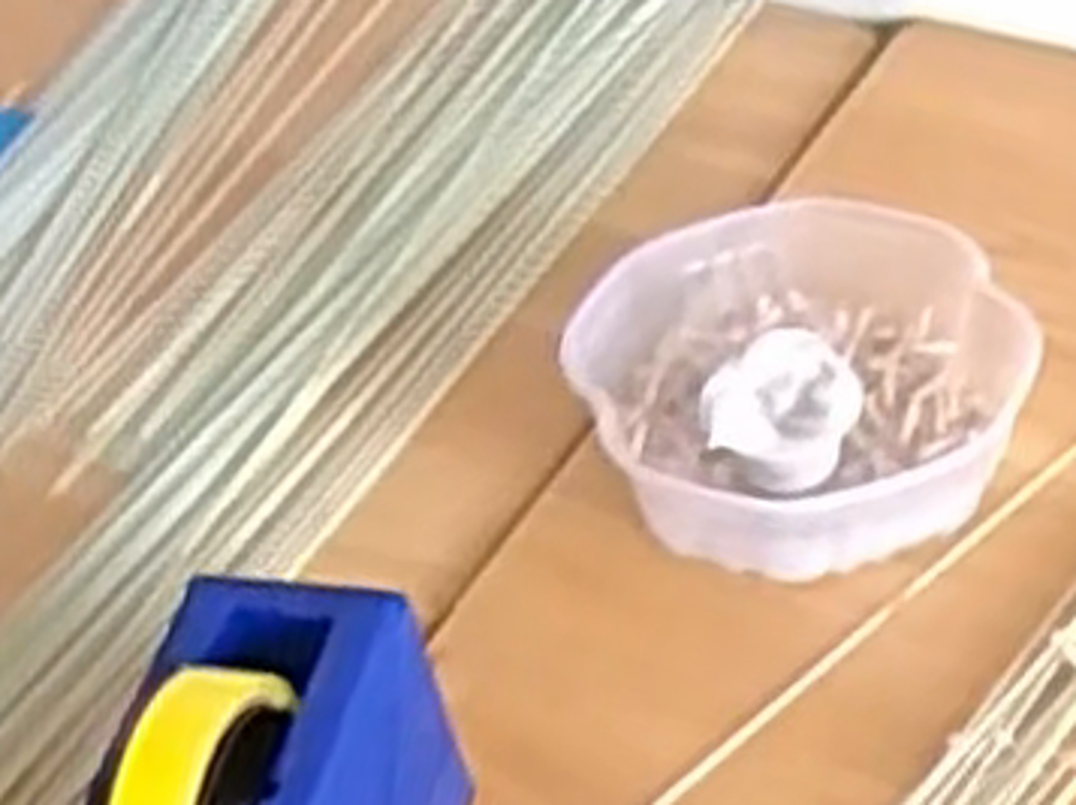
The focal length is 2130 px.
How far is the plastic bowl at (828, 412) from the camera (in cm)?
75.5
